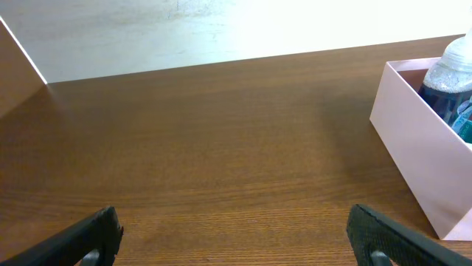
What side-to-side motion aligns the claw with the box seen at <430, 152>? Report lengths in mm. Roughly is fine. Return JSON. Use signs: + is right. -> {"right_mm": 186}
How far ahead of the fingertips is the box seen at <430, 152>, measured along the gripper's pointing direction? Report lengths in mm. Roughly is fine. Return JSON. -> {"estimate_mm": 126}
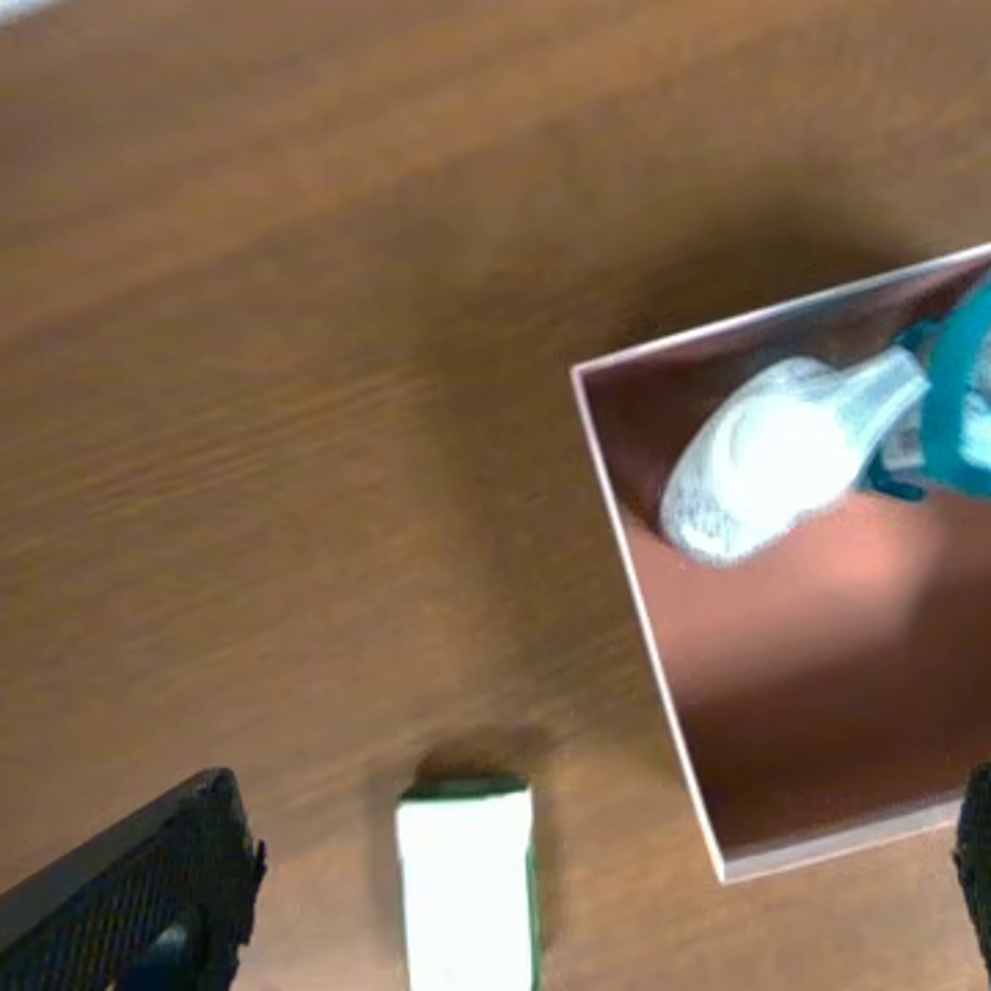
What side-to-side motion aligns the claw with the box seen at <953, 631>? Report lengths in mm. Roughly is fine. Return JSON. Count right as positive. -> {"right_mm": 153}
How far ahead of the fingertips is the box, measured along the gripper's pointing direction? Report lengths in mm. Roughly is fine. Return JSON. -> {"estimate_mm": 268}
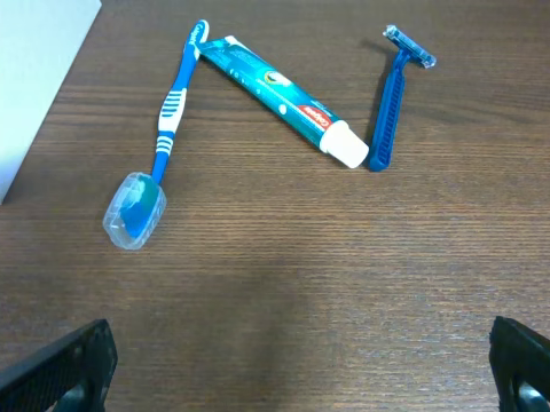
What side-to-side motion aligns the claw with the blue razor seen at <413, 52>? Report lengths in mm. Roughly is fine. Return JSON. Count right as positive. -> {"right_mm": 85}
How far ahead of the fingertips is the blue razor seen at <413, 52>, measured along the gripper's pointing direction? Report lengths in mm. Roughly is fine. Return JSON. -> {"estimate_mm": 217}
